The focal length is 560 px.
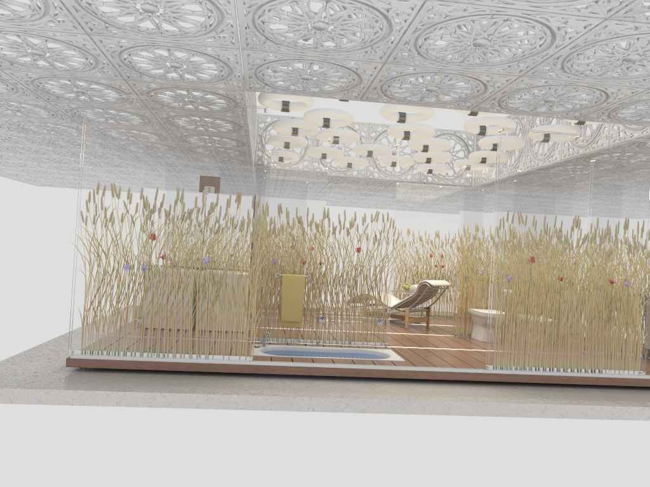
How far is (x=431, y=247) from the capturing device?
11.1 m

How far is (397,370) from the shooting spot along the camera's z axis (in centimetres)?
591

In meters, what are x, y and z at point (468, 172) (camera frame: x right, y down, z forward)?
(2.18, -1.09, 8.59)

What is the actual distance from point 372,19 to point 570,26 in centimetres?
135

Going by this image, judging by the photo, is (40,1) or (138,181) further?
(138,181)

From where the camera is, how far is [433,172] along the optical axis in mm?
12118

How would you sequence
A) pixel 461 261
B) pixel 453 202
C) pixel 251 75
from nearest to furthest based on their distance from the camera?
pixel 251 75 → pixel 461 261 → pixel 453 202

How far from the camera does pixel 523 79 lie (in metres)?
5.00

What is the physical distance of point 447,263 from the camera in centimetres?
1112

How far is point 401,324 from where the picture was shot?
957cm

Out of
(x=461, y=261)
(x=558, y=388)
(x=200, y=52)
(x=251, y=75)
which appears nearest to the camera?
(x=200, y=52)

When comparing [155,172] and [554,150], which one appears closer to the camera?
[155,172]

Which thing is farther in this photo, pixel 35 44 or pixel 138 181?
pixel 138 181

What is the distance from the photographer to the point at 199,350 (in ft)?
18.6

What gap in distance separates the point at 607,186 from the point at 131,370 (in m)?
5.45

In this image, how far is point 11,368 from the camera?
5536mm

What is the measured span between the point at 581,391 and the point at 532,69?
344 cm

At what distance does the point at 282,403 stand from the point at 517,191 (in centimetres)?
331

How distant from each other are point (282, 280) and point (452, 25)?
12.7 ft

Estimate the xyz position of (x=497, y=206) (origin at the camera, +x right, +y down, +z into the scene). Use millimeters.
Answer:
(1845, -398, 6027)

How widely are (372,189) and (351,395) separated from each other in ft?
9.34

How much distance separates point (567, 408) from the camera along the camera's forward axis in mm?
5383

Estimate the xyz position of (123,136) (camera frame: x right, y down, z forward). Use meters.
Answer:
(-2.01, -1.07, 5.61)
